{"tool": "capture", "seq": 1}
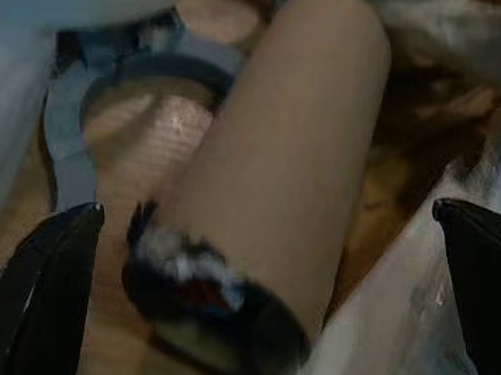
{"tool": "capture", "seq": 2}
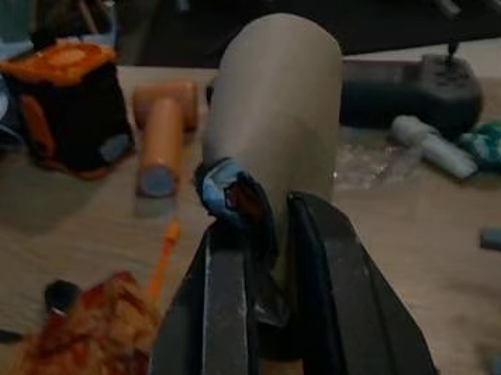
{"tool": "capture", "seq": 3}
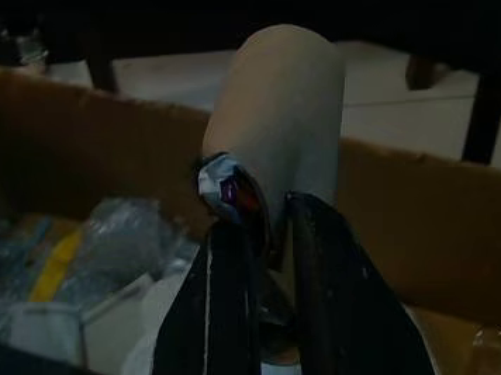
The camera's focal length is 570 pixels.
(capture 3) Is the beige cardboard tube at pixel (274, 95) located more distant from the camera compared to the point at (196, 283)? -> Yes
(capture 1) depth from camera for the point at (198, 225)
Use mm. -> It's about 107 mm away.
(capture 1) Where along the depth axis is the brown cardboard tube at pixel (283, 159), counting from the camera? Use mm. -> 120 mm.
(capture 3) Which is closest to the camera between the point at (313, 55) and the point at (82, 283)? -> The point at (313, 55) is in front.
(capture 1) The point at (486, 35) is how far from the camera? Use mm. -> It's 149 mm away.
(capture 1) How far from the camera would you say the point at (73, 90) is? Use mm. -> Estimated at 151 mm.
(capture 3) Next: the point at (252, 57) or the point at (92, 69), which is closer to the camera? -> Pretty sure it's the point at (252, 57).
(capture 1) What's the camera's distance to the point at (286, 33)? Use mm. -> 150 mm from the camera.
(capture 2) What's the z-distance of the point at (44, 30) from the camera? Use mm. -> Close to 450 mm.
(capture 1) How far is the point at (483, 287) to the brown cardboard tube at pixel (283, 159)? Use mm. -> ~46 mm
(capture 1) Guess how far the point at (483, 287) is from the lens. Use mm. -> 91 mm, roughly.
